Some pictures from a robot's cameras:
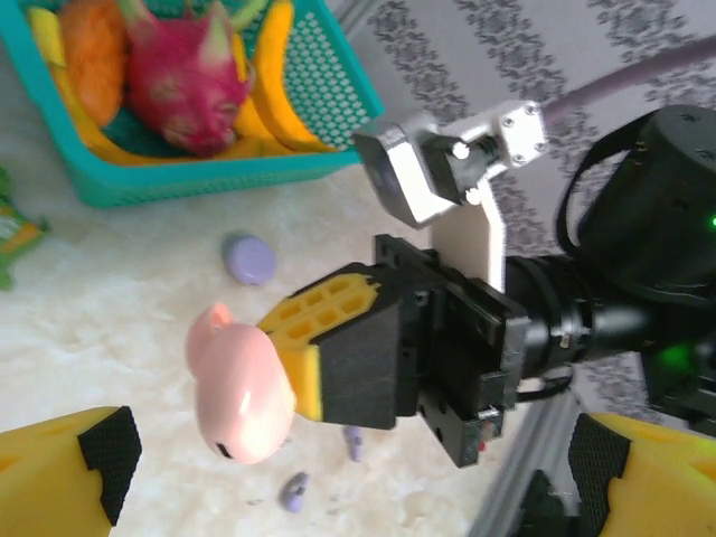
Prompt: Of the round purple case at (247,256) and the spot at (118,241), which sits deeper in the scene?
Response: round purple case at (247,256)

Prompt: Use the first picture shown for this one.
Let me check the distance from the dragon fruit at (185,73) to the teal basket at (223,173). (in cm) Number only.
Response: 10.5

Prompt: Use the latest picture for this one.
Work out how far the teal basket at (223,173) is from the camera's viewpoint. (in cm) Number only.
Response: 32.3

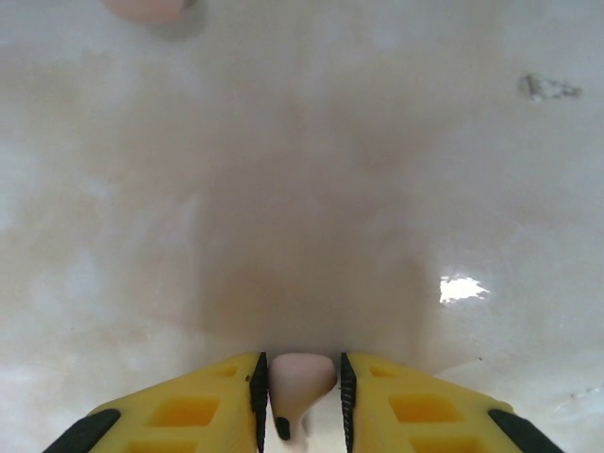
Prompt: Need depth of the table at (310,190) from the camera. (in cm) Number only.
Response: 8.1

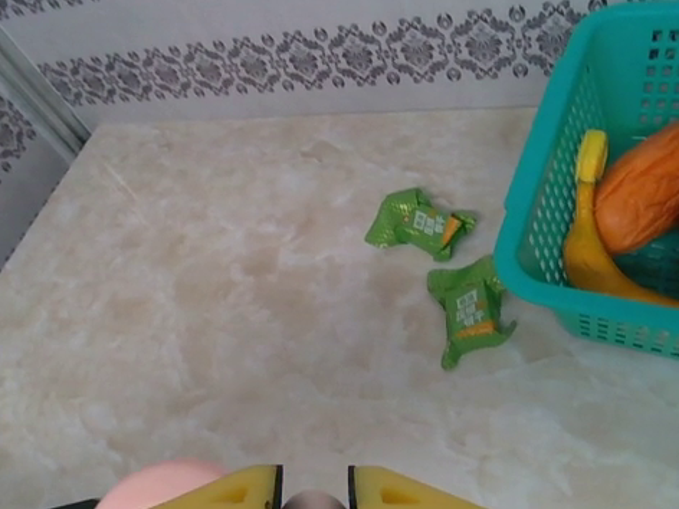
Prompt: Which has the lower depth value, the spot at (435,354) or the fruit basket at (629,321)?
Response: fruit basket at (629,321)

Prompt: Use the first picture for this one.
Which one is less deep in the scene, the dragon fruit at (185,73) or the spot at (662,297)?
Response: spot at (662,297)

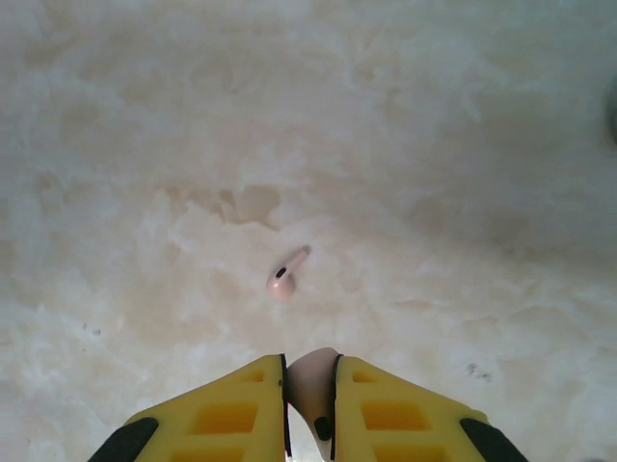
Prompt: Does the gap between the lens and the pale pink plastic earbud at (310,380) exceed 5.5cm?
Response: yes

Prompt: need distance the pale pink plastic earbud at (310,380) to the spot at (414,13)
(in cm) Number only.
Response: 23.7

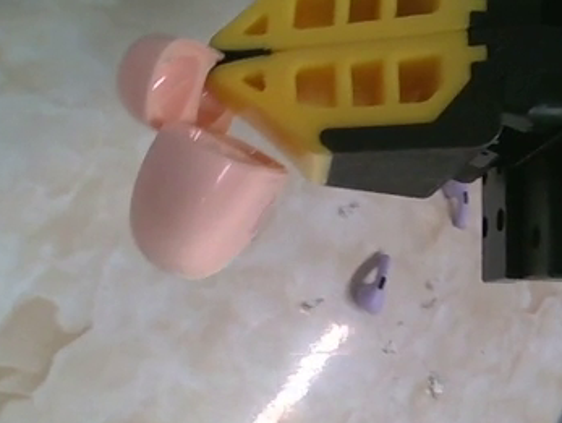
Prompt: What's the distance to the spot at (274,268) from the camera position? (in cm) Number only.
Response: 30.9

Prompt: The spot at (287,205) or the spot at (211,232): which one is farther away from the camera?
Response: spot at (287,205)

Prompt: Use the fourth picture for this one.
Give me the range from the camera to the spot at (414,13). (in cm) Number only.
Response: 23.5

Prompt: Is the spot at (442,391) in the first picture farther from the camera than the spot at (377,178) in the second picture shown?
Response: yes

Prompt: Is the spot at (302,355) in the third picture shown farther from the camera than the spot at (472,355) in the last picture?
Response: yes

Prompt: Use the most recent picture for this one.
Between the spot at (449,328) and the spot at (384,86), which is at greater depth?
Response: spot at (449,328)

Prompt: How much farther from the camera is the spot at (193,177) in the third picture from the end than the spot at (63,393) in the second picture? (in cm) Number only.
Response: 54.5

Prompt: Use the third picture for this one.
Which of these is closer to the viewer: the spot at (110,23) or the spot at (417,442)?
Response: spot at (417,442)

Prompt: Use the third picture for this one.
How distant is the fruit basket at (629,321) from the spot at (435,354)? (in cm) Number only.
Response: 16.2

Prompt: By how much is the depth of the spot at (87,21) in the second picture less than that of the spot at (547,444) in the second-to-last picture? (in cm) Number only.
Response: 12.4

